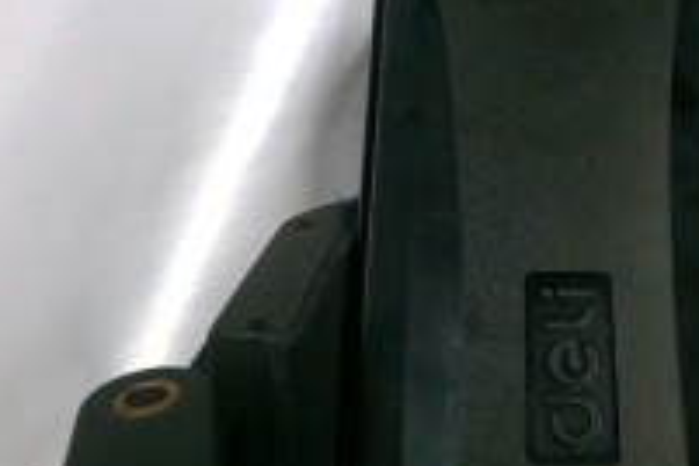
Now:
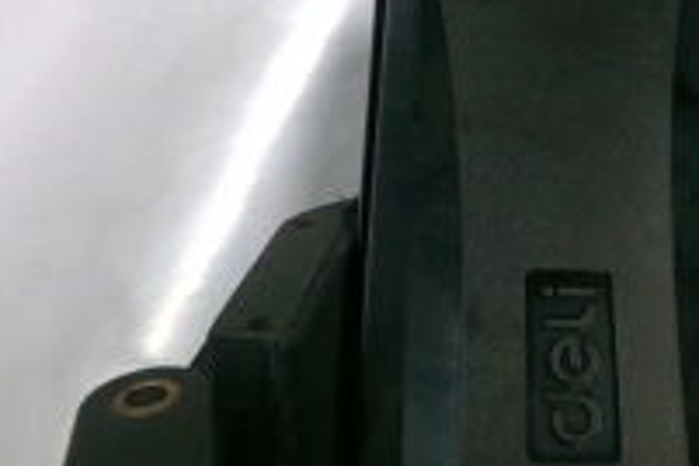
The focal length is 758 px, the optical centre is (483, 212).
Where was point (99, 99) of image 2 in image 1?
out of view
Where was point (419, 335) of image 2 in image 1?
moved
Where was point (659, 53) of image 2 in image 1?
moved
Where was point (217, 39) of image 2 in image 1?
[133, 337]
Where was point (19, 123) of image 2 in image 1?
out of view
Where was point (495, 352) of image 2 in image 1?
moved
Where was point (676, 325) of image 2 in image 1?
moved
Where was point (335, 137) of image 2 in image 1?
hidden
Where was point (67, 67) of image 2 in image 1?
out of view
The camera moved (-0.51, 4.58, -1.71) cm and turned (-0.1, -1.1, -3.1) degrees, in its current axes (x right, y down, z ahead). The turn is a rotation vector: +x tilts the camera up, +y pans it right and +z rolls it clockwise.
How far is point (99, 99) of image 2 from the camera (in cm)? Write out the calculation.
In image 1: out of view, so can't triangulate
Estimated depth ≈ 12.7 cm
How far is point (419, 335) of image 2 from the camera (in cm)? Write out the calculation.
In image 1: it moved, so can't triangulate
Estimated depth ≈ 7.7 cm
